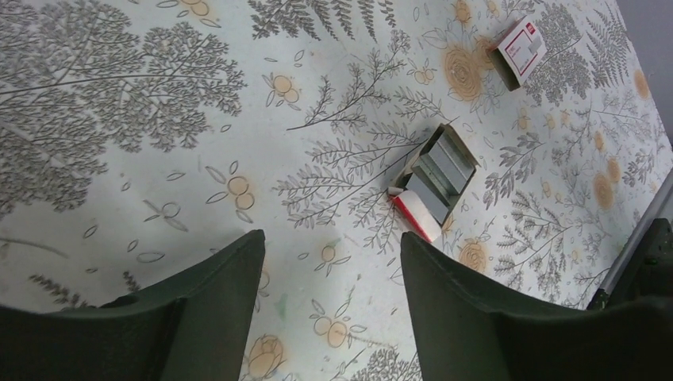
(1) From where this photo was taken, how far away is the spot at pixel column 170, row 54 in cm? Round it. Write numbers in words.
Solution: Sixteen centimetres.
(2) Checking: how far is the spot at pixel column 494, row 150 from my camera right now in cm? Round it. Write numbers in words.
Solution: Twenty-seven centimetres.
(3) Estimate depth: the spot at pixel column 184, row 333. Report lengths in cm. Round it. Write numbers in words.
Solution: Seven centimetres.
